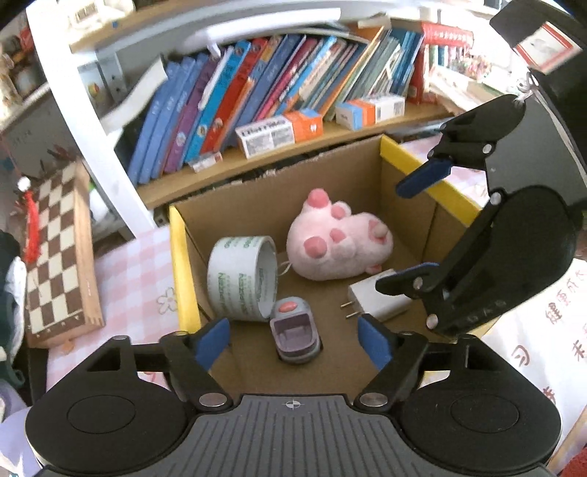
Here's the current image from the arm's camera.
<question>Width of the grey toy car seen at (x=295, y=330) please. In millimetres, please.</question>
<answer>38 mm</answer>
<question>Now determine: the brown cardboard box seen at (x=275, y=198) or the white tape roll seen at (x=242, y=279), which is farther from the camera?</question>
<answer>the brown cardboard box</answer>
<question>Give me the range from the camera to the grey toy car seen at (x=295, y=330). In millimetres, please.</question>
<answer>229 mm</answer>
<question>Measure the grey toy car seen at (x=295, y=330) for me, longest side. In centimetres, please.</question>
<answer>6.2 cm</answer>
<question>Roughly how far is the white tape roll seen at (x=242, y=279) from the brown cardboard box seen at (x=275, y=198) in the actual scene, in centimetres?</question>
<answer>9.6 cm</answer>
